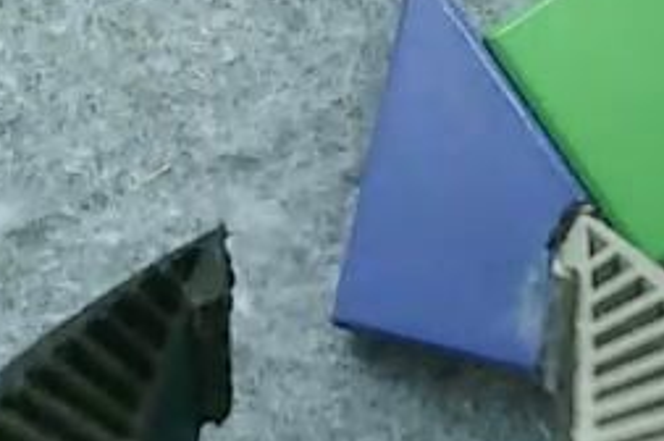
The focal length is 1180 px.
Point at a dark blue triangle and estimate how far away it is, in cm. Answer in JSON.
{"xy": [468, 185], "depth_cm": 14.1}
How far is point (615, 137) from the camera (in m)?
0.138
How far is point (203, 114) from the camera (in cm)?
16.1
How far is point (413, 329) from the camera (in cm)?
14.0
